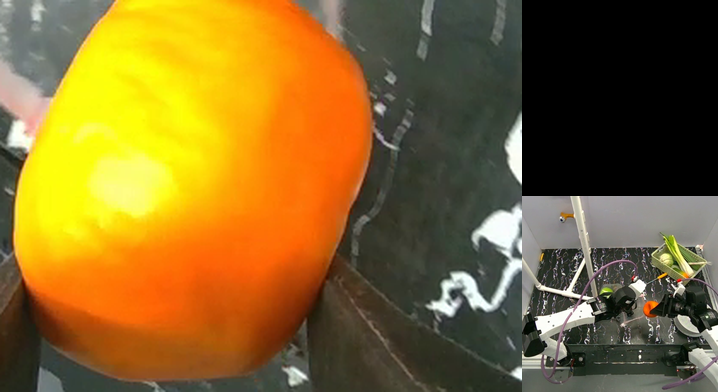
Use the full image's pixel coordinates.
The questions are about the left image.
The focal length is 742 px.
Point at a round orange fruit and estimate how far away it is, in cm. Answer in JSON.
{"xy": [197, 169], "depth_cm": 11.0}
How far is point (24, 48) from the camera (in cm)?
47.5
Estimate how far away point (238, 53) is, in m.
0.12
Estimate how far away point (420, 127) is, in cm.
30.1
